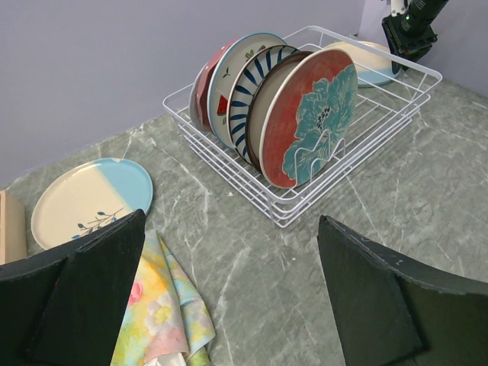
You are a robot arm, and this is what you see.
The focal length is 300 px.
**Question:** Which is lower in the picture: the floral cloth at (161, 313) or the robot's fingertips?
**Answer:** the floral cloth at (161, 313)

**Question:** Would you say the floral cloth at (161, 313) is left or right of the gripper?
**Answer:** left

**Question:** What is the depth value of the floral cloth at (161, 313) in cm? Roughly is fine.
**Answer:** 36 cm

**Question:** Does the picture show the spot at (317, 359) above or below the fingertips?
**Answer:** below

